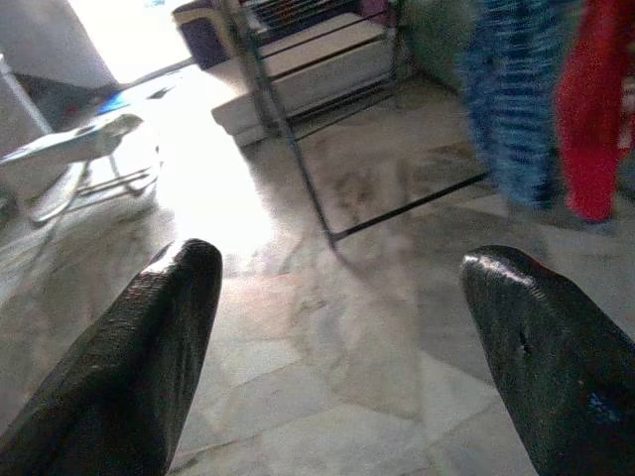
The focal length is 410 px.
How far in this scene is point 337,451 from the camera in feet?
2.27

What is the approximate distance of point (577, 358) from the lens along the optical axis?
0.06 meters

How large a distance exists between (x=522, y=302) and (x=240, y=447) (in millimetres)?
789

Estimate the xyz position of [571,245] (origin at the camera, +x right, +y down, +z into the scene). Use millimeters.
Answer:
(538, 19, 849)

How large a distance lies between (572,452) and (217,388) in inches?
34.18

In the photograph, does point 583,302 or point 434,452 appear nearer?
point 583,302

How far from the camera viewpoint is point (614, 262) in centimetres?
80.2

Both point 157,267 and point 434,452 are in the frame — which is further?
point 434,452

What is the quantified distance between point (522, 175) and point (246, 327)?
0.68m

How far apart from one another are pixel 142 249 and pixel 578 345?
1353 mm

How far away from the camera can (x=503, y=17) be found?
416mm

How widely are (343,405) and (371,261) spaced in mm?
353

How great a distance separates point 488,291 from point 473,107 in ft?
1.57

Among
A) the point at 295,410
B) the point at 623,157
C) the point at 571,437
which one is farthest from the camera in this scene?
the point at 295,410

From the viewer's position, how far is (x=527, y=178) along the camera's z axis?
0.47 m

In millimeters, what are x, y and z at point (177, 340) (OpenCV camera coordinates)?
(-25, 18, 71)

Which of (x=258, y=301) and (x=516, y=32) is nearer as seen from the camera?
(x=516, y=32)

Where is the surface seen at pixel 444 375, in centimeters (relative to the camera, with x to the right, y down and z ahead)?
(23.4, 25.9, 74.4)

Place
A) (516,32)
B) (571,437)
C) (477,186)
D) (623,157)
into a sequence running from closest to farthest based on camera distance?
(571,437) < (516,32) < (623,157) < (477,186)

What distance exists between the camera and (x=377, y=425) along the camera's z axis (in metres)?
0.71

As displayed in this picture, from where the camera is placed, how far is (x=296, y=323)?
90.6 cm

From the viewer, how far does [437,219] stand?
101.4cm

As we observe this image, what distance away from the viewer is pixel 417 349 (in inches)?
31.20
